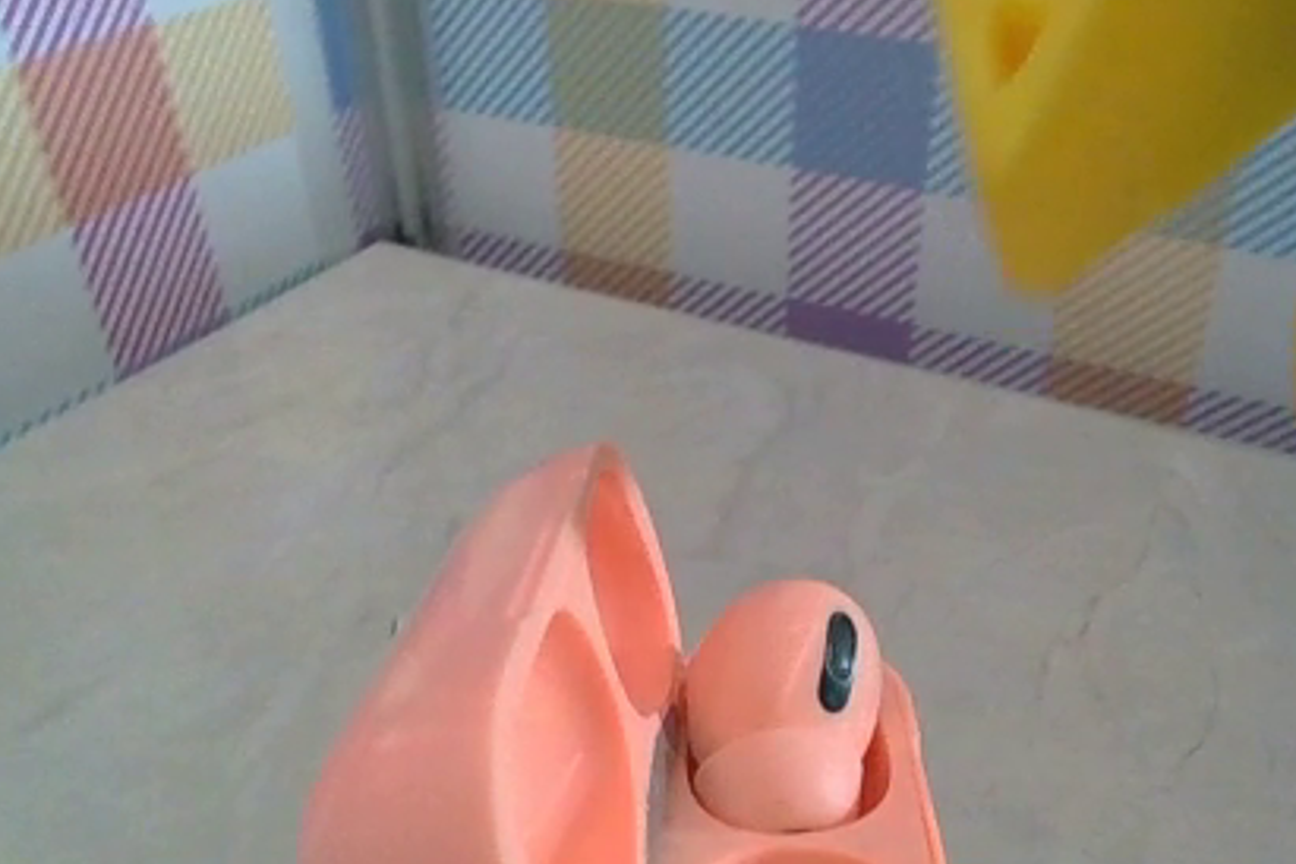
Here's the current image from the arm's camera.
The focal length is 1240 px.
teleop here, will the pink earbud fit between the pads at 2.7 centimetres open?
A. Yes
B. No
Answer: A
